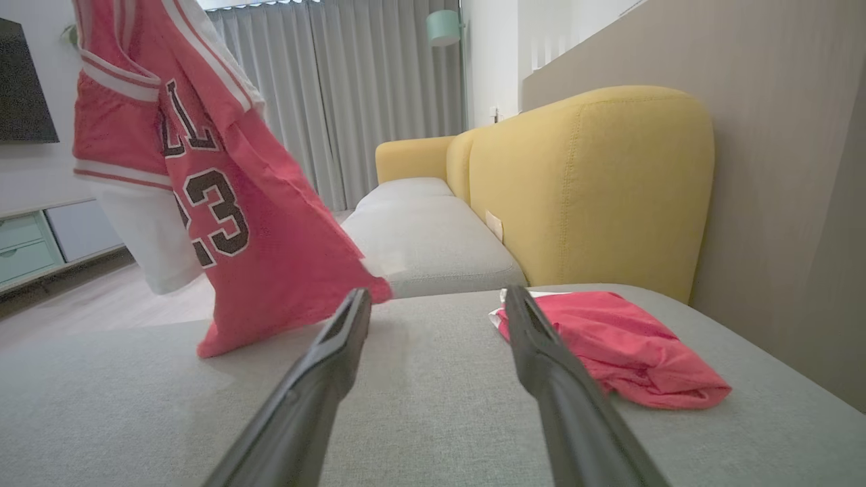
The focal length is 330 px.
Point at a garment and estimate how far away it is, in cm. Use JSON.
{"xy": [217, 202], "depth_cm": 31.3}
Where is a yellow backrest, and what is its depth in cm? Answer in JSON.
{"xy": [589, 182], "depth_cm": 58.8}
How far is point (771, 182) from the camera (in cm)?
51.3
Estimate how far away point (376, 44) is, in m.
3.370
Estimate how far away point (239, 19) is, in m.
3.199
